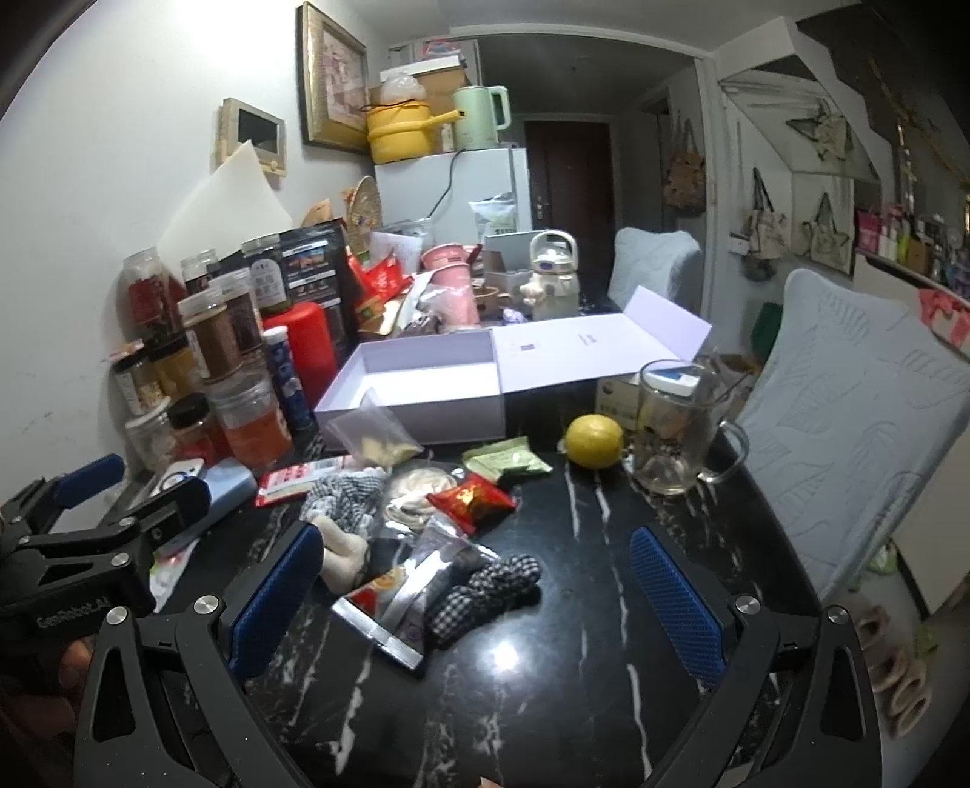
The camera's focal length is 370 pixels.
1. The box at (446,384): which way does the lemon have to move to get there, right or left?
Left
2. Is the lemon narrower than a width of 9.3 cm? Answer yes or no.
Yes
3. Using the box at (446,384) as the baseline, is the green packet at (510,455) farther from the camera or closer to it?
Closer
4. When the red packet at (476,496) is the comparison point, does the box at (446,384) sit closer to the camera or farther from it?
Farther
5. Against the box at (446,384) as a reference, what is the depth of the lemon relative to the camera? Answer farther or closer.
Closer
